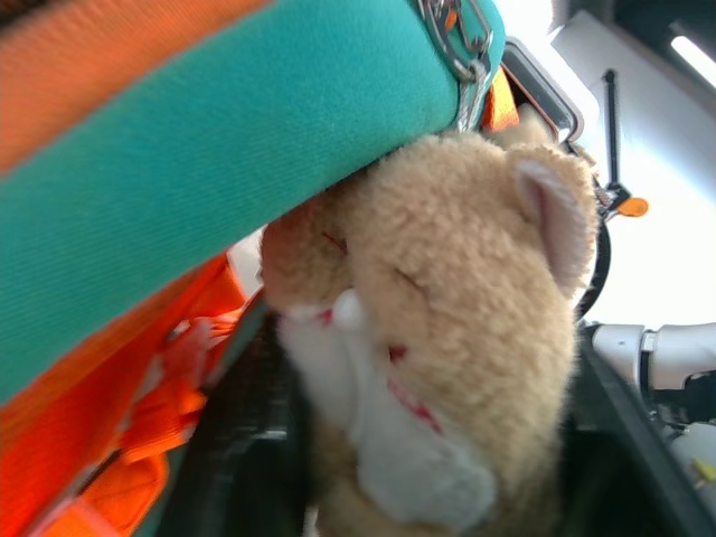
Tell me the distance from the camera to the charm at pixel (448, 358).
[A] 5.6 cm
[B] 3.2 cm
Answer: A
What depth does the camera see the backpack at pixel (225, 147) at?
[A] 10.8 cm
[B] 5.5 cm
[C] 2.9 cm
Answer: B
What's the depth of pixel (511, 228) in this frame?
[A] 3.1 cm
[B] 6.3 cm
[C] 1.5 cm
Answer: B
Tell me the distance from the viewpoint to pixel (139, 95).
[A] 5.3 cm
[B] 2.7 cm
Answer: A
What depth would a depth sensor at the camera report for pixel (324, 19)?
[A] 5.7 cm
[B] 1.0 cm
[C] 1.8 cm
[D] 3.2 cm
Answer: A
Please give distance of the backpack at pixel (225, 147) from the charm at pixel (448, 358).
[A] 3.9 cm
[B] 17.6 cm
[C] 1.8 cm
[D] 8.3 cm
Answer: A
